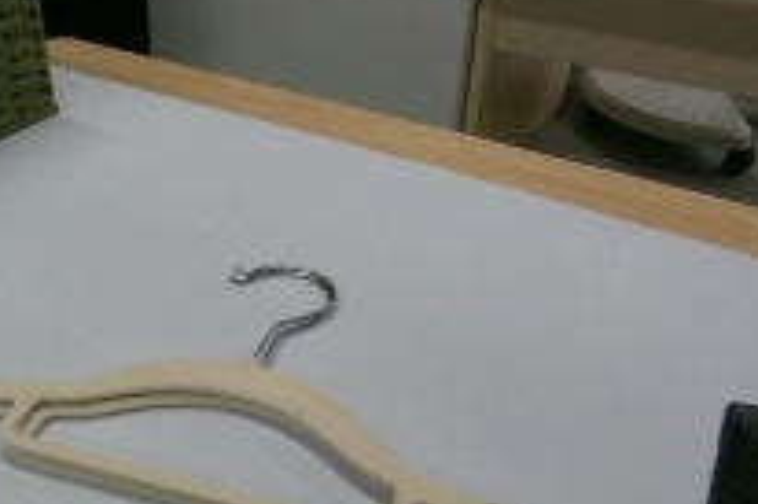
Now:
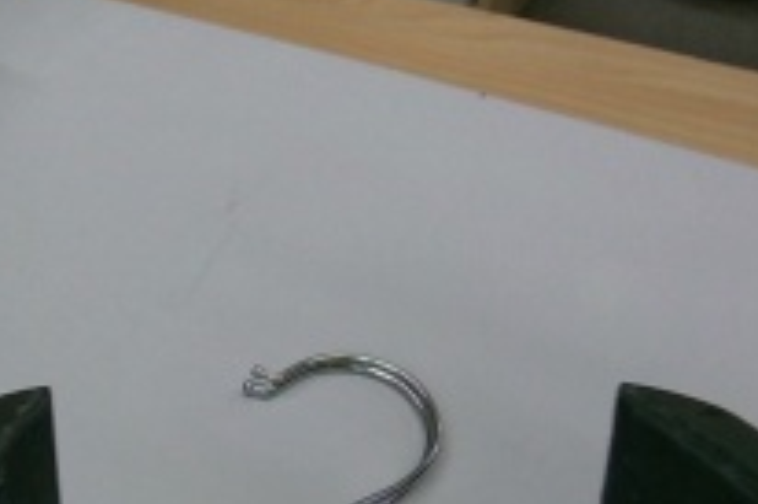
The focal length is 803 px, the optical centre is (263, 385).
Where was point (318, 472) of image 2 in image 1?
[266, 312]
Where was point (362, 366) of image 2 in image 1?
[298, 272]
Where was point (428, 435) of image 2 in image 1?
[328, 298]
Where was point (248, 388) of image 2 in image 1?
[232, 277]
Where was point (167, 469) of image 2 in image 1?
[183, 308]
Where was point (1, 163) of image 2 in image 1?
[93, 174]
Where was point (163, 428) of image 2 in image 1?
[182, 292]
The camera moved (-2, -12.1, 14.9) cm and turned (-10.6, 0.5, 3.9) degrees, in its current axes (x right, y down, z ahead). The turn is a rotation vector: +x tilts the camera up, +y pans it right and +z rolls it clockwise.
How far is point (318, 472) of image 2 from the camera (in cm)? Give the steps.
In image 1: (266, 312)
Lens distortion: small
With the camera's turn undone = (266, 312) rotated by (10.6, -0.5, -3.9) degrees = (249, 158)
Shift in y = 158 − 472 = -314 px
Pixels from centre = 158 − 385 = -227 px
Depth = (focal length × move down − pixels from centre × move ahead) / shift = (803 × (-12.1) − (-227) × 14.9) / (-314) = (-9716.3 − (-3382.3)) / (-314) = -6334 / (-314) = 20.2 cm
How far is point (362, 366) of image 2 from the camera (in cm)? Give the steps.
In image 1: (298, 272)
Lens distortion: small
With the camera's turn undone = (298, 272) rotated by (10.6, -0.5, -3.9) degrees = (279, 113)
Shift in y = 113 − 366 = -253 px
Pixels from centre = 113 − 385 = -272 px
Depth = (focal length × move down − pixels from centre × move ahead) / shift = (803 × (-12.1) − (-272) × 14.9) / (-253) = (-9716.3 − (-4052.8)) / (-253) = -5663.5 / (-253) = 22.4 cm
